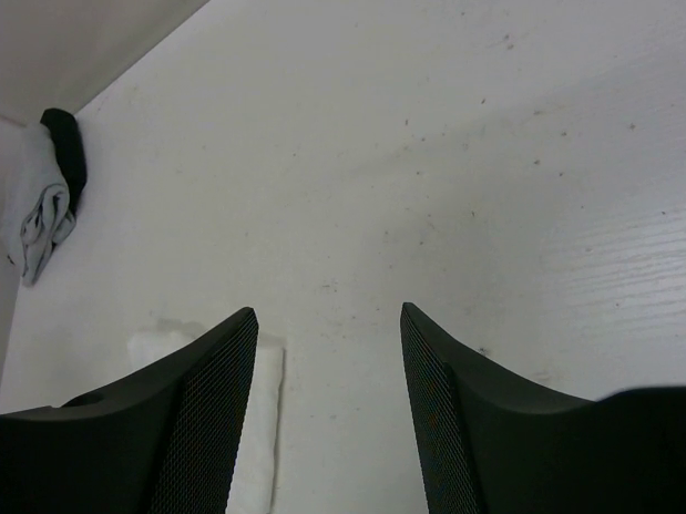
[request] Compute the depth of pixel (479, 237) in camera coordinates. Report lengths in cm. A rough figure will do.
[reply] 25 centimetres.
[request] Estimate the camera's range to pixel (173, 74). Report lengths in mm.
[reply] 518 millimetres.
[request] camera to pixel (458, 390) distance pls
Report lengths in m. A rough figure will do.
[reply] 0.08 metres.
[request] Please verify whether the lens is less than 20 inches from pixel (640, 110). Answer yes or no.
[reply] Yes.
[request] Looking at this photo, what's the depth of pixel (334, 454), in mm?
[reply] 272 millimetres.
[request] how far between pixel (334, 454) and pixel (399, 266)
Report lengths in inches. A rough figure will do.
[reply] 5 inches.
